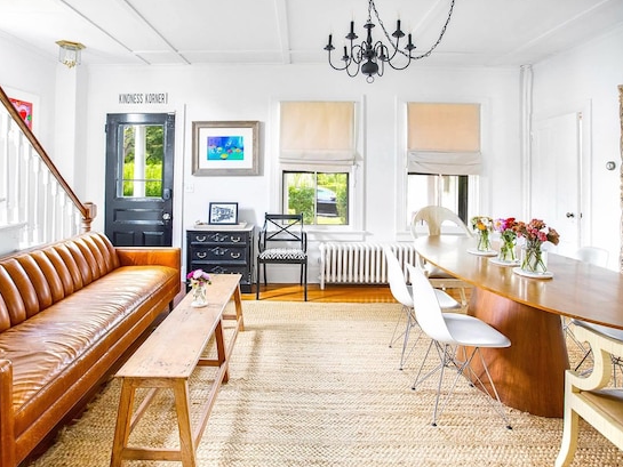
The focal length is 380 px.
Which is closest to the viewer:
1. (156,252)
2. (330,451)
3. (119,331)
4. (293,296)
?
(330,451)

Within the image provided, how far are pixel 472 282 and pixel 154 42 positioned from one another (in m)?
4.08

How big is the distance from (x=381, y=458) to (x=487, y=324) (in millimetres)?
1025

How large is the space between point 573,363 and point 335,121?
11.5ft

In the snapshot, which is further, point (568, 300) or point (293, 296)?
point (293, 296)

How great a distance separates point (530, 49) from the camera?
14.5 feet

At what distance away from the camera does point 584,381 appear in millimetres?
1580

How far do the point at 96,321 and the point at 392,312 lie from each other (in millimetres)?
2712

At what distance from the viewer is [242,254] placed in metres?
4.38

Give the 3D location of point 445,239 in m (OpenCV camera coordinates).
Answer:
(1.28, 0.06, 3.71)

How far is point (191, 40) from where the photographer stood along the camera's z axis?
4.08 metres

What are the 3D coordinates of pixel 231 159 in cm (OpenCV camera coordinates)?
(-105, -96, 485)

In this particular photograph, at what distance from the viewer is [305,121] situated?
15.8 feet

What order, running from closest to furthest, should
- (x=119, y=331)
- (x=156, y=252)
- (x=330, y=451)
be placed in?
(x=330, y=451) < (x=119, y=331) < (x=156, y=252)

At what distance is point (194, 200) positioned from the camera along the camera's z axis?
16.0 feet

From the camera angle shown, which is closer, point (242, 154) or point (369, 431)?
point (369, 431)

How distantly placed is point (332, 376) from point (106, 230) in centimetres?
381

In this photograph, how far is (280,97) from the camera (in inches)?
191

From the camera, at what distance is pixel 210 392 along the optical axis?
1.97 m

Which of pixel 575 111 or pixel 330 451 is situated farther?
pixel 575 111

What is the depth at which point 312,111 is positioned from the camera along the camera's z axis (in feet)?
15.9

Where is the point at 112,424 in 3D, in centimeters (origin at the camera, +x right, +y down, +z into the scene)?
(-103, 98, 188)

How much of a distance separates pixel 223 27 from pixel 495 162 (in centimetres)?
373
